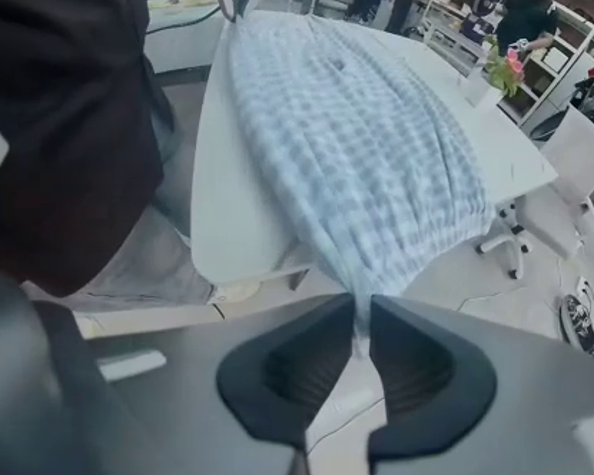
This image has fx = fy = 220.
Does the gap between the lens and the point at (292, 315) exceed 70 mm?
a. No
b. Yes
b. Yes
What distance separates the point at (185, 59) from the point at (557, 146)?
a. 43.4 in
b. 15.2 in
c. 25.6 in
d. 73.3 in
d. 73.3 in
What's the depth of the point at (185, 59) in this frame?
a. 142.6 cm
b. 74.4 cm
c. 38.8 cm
b. 74.4 cm
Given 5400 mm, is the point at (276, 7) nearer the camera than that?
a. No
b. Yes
b. Yes
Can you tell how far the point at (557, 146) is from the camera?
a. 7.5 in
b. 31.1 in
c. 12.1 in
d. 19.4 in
d. 19.4 in
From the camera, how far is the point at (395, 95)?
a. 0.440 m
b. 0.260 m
b. 0.260 m
